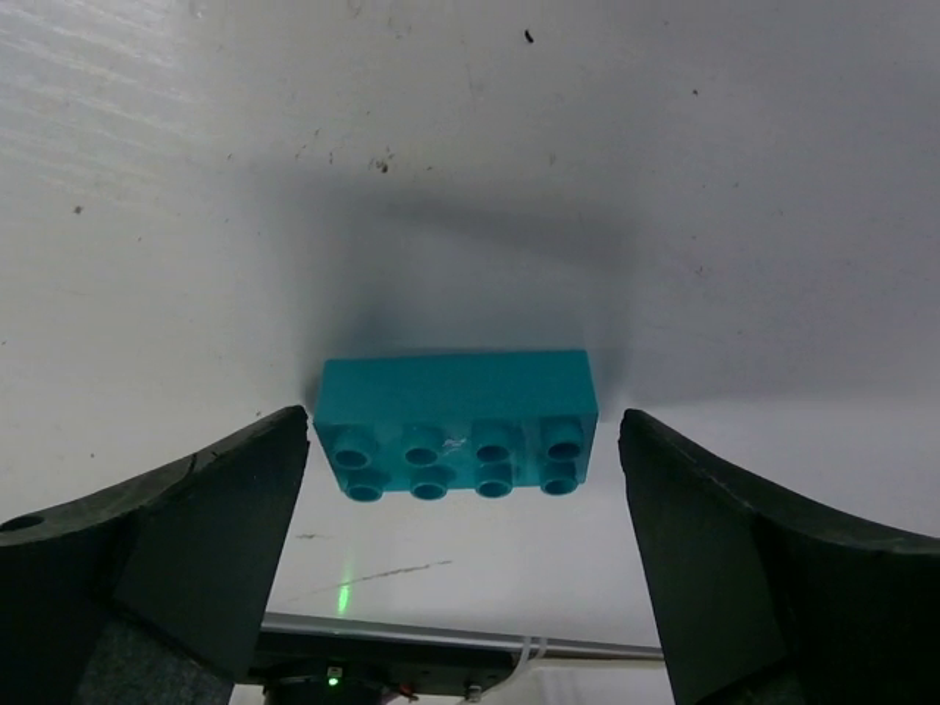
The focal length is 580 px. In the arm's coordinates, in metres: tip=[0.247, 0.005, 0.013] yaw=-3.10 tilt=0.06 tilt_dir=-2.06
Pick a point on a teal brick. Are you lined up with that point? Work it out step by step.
Teal brick: at (453, 394)
Spot straight below the gripper: (460, 420)
Gap right in the picture: about -0.001 m
Gap up in the picture: about 0.017 m
Picture right, in the arm's axes = (cos(yaw), sin(yaw)) = (cos(-3.10), sin(-3.10)) = (-0.999, -0.042)
Picture up, in the arm's axes = (-sin(yaw), cos(yaw)) = (0.042, -0.999)
Move = gap right * picture right + gap up * picture up = -0.001 * (-0.999, -0.042) + 0.017 * (0.042, -0.999) = (0.002, -0.017) m
Target = tip + move = (0.247, 0.005) + (0.002, -0.017) = (0.249, -0.012) m
Distance to move = sqrt(0.002^2 + (-0.017)^2) = 0.017 m
Lined up (within 0.02 m)? 0.017 < 0.02, so yes
